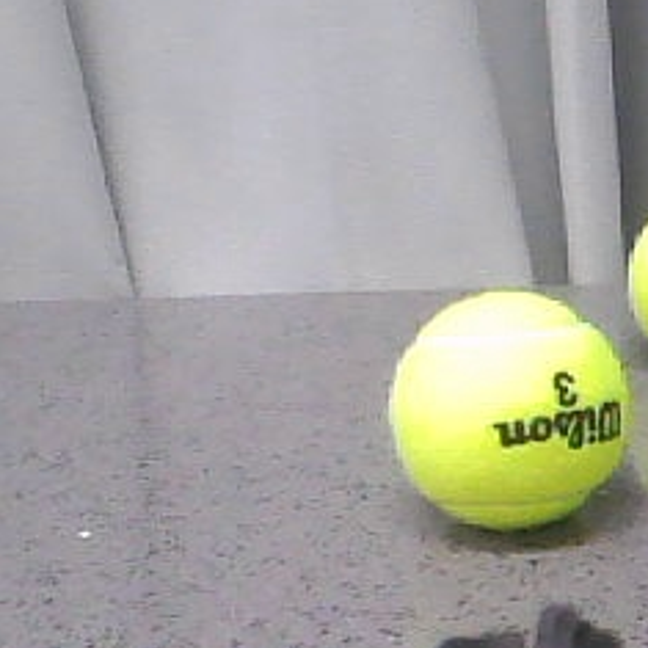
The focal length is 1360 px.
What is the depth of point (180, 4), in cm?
59.7
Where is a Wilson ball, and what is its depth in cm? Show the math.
Location: (511, 412)
Edges: (390, 410), (630, 410)
Apparent size = 630 − 390 = 240 px
Physical size ≈ 6.5 cm
Depth = focal length × physical size / apparent size = 1360 × 6.5 / 240 = 36.8 cm
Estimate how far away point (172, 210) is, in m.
0.64
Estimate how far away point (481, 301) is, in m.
0.37
